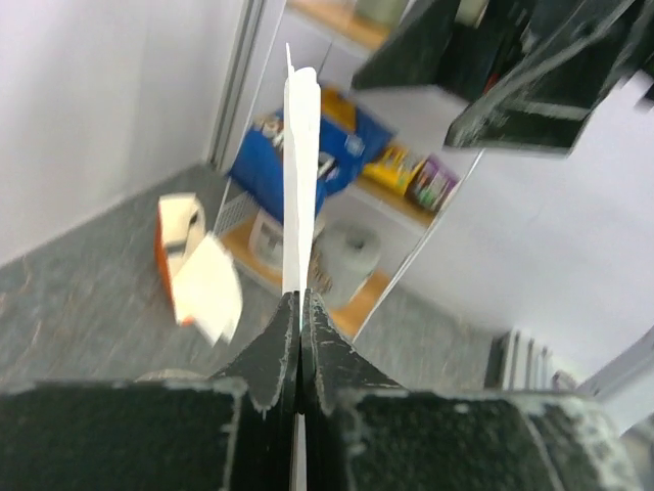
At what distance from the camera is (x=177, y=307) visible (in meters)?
0.630

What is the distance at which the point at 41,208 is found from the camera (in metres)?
0.610

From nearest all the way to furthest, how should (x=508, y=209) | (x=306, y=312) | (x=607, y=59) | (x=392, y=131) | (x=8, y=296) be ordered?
(x=306, y=312) < (x=607, y=59) < (x=8, y=296) < (x=392, y=131) < (x=508, y=209)

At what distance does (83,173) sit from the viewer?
2.132ft

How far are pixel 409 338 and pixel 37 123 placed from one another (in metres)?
0.651

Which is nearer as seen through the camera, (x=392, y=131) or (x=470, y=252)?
(x=392, y=131)

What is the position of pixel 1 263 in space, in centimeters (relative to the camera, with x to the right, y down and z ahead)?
(-45.8, 2.5, 59.5)

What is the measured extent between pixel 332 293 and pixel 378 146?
0.800 ft

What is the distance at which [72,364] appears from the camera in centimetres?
53.4

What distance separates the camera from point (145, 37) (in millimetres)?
619

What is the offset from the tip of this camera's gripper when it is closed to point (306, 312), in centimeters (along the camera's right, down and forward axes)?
(0.3, 0.0, -2.6)

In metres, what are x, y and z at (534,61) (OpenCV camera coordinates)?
(0.102, -0.090, 0.221)

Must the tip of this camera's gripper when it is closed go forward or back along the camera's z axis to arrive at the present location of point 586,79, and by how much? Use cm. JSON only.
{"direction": "forward", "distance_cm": 8.8}

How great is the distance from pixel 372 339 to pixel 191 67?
0.559 m

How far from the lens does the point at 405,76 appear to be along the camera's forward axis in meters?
0.301

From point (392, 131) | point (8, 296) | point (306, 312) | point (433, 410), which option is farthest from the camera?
point (392, 131)

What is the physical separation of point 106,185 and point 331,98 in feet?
1.293

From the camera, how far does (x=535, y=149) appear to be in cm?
24.9

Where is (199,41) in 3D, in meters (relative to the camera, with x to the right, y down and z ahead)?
(-0.214, -0.343, 0.730)

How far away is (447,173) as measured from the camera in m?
0.670

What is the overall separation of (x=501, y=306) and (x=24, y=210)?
84.0cm

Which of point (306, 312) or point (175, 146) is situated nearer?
point (306, 312)

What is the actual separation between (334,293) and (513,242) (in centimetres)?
35.0

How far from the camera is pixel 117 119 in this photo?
0.655 m

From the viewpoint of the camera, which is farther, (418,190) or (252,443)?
(418,190)

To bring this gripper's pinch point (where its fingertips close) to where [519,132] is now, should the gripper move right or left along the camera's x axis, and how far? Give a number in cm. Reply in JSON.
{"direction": "right", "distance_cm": 11.2}

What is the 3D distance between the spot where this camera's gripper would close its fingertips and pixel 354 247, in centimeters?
56.6
